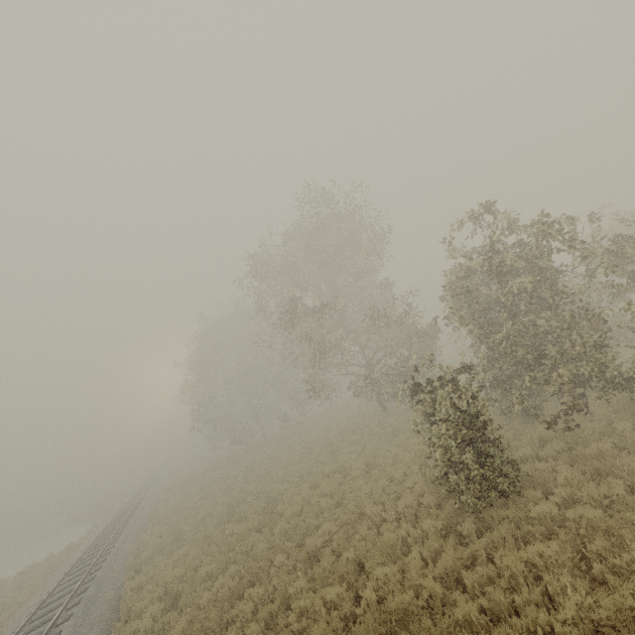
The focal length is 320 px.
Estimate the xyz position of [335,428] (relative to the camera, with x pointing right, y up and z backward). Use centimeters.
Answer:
(146, -880, -2527)

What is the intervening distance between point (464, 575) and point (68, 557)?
98.2ft

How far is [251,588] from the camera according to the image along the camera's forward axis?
870cm

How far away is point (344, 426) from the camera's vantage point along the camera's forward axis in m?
26.3

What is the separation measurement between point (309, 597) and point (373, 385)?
14.3 m

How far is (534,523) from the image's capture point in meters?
7.07

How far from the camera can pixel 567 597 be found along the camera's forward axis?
15.6ft

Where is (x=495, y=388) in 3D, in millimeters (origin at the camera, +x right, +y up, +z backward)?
(7007, -2791, -12492)

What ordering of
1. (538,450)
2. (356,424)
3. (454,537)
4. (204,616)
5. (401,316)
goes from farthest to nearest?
(356,424) > (401,316) > (538,450) > (204,616) > (454,537)

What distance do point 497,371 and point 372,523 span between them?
7602 mm

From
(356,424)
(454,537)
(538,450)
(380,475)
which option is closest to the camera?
(454,537)

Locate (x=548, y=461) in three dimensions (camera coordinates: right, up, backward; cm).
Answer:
(690, -432, -950)

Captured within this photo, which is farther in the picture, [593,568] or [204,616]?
[204,616]

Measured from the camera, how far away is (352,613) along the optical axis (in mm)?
6879

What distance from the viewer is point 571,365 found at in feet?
28.3

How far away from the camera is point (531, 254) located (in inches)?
374

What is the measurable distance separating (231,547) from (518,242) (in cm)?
1523

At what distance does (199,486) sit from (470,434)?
2572 cm

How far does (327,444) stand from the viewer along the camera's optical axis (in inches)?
851

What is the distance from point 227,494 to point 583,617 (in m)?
20.2

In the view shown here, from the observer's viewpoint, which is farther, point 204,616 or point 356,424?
point 356,424

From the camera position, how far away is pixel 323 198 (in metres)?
21.7

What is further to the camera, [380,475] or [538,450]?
[380,475]
